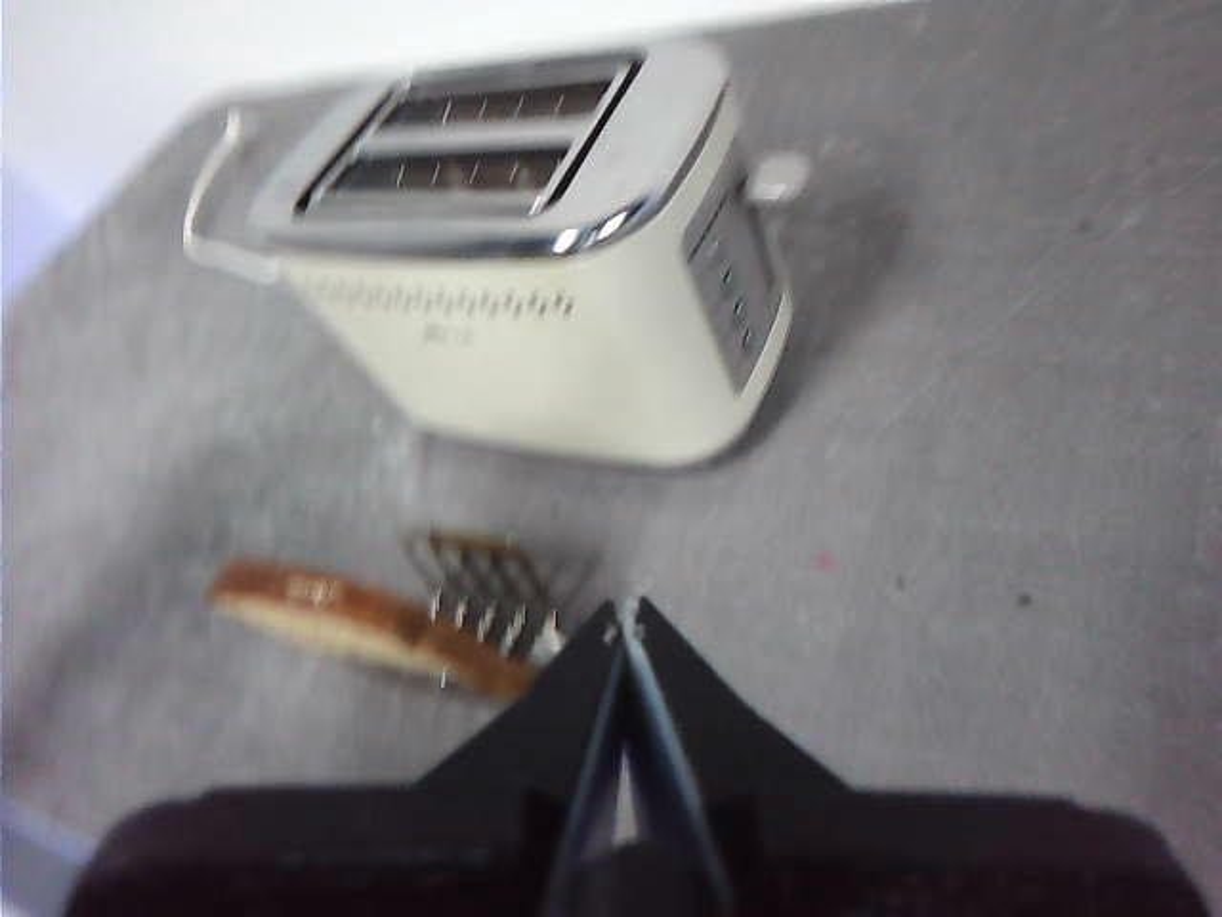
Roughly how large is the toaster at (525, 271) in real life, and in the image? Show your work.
True span ≈ 25.3 cm
Endpoints: (301, 298), (769, 243)
Apparent span = sqrt((769 - 301)^2 + (298 - 243)^2) = 471 px
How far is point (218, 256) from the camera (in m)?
0.822
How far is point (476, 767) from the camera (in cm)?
8.2
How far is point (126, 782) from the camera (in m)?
0.490
